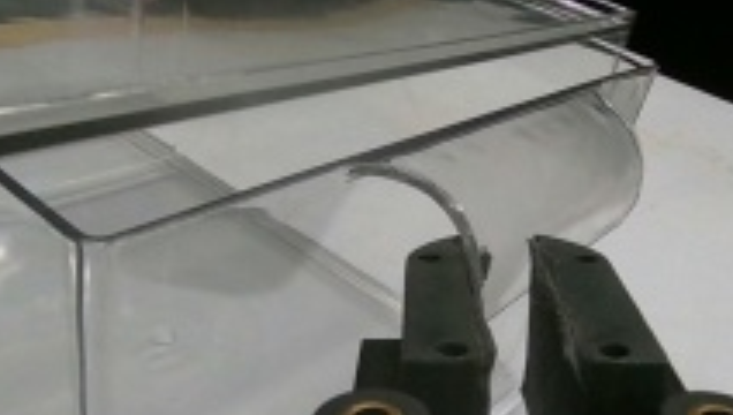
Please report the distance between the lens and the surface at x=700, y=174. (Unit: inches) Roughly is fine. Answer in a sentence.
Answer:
Measured from the camera, the surface at x=700, y=174 is 16 inches away.
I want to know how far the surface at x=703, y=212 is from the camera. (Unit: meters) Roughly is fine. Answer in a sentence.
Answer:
In camera coordinates, the surface at x=703, y=212 has a depth of 0.37 meters.
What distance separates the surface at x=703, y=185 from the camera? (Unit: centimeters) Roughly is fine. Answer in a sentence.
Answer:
Looking through the camera, the surface at x=703, y=185 is about 40 centimeters away.
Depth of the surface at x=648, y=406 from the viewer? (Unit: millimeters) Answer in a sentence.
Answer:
The distance between the lens and the surface at x=648, y=406 is 73 millimeters.
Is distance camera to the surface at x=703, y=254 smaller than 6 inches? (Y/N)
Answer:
N
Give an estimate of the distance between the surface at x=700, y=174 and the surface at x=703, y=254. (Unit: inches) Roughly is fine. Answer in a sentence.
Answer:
A straight line from the surface at x=700, y=174 to the surface at x=703, y=254 would be 4 inches long.
